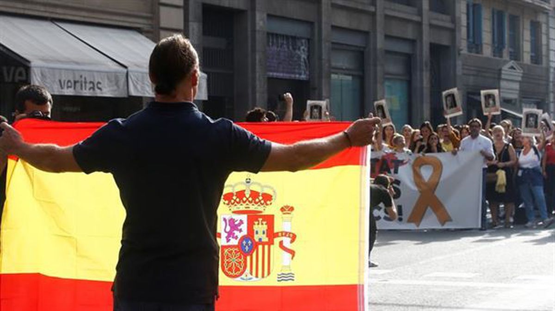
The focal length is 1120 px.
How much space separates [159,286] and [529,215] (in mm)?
15846

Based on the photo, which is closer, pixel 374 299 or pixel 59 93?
pixel 374 299

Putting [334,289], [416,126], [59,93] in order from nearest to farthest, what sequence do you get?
[334,289]
[59,93]
[416,126]

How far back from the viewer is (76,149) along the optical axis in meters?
4.22

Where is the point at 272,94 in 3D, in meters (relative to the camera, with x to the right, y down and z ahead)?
(-0.13, -1.48, 27.36)

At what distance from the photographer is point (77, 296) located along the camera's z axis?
691 centimetres

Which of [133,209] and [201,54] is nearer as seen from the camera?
[133,209]

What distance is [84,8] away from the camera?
2073 cm

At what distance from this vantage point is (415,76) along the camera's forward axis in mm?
35250

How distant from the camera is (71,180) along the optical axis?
6.99 m

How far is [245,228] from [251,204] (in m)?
0.16

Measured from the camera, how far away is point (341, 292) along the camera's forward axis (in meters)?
6.77

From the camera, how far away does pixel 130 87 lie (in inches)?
744

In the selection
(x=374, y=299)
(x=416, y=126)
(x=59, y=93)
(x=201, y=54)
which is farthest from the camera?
(x=416, y=126)

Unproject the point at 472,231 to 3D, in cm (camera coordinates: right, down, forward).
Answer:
(310, 121, 1788)

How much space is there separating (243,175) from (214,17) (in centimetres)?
1871

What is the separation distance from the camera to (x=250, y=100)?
25.8 meters

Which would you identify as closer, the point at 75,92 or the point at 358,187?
the point at 358,187

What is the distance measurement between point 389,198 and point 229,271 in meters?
5.51

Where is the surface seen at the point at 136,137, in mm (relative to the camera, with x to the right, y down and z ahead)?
(-509, -65, 4059)

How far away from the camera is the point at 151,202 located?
159 inches

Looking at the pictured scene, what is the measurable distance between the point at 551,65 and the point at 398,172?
97.9 feet

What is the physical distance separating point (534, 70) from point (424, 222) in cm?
2821
